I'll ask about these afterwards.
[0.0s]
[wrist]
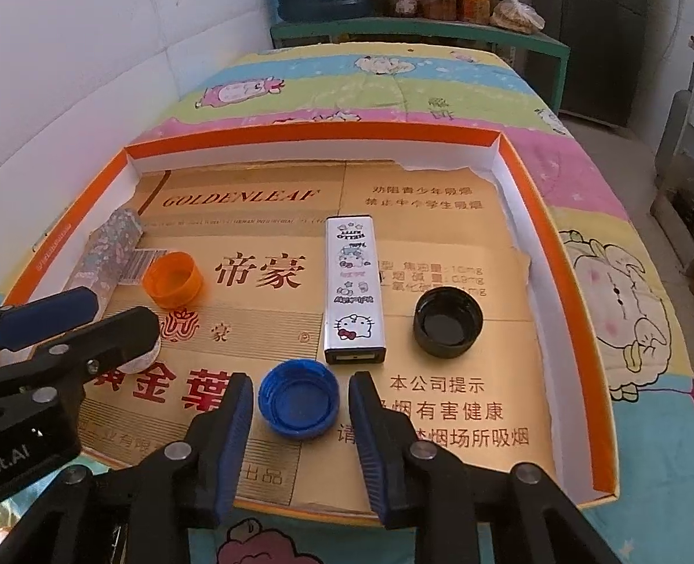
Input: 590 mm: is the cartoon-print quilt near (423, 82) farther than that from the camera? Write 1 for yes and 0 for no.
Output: 0
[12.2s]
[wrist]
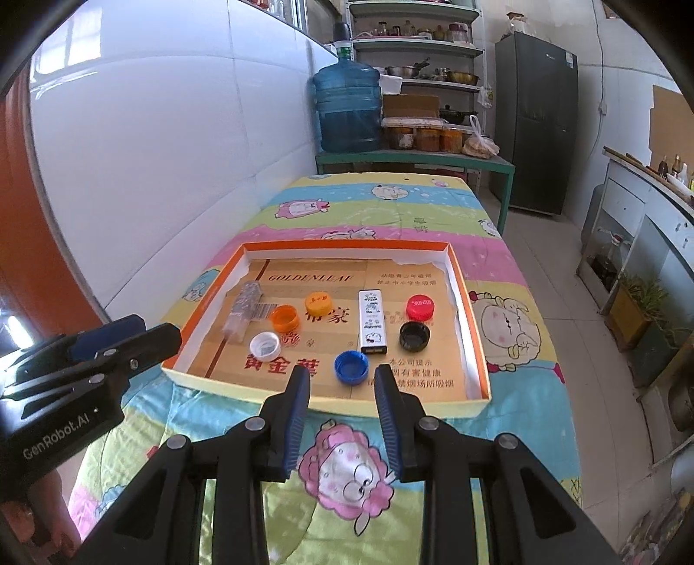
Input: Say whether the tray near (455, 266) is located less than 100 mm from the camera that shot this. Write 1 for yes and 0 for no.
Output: 0
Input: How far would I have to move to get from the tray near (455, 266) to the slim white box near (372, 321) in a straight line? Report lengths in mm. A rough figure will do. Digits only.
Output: 128
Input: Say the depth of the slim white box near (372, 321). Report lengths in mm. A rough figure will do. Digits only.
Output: 266
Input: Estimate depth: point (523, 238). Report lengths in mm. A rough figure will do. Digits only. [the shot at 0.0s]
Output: 186
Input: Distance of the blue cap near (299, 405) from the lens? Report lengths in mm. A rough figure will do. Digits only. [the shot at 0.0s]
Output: 130
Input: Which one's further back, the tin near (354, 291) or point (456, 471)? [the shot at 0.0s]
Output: tin near (354, 291)
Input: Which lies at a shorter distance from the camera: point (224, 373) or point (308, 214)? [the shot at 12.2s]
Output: point (224, 373)
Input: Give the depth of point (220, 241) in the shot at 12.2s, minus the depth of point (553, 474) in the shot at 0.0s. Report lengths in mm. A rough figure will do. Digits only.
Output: 342
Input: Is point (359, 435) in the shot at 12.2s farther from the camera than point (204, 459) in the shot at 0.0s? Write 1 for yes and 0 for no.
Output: 1
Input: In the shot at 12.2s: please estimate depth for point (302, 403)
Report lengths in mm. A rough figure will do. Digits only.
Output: 99
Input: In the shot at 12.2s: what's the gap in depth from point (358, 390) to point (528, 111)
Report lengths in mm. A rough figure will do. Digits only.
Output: 920
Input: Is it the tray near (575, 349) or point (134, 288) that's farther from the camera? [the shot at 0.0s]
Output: point (134, 288)
